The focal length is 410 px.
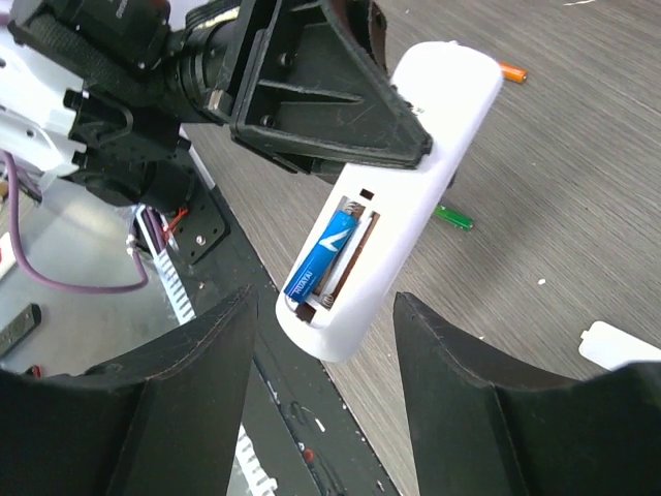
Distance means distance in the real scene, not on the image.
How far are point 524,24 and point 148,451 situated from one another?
420 mm

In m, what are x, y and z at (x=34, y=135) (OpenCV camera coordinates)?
(-0.245, -0.092, 0.329)

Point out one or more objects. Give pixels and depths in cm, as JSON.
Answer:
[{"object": "green battery", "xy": [451, 217], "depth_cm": 33.7}]

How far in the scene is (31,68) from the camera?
239 mm

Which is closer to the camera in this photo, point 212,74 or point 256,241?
point 212,74

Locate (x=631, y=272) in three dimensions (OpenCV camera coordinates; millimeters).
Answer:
(208, 17, 278)

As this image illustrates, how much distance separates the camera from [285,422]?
0.377m

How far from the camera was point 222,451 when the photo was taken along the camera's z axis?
10.2cm

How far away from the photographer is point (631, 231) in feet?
0.930

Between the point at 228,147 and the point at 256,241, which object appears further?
the point at 228,147

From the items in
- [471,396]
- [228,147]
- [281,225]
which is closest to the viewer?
[471,396]

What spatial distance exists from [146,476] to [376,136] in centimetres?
12.9

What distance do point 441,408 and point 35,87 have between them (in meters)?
0.291

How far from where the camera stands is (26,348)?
0.599m

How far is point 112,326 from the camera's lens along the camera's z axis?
20.59 inches

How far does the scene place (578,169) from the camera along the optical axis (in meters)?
0.308

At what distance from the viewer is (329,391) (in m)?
0.364

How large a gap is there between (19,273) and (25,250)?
0.126 feet
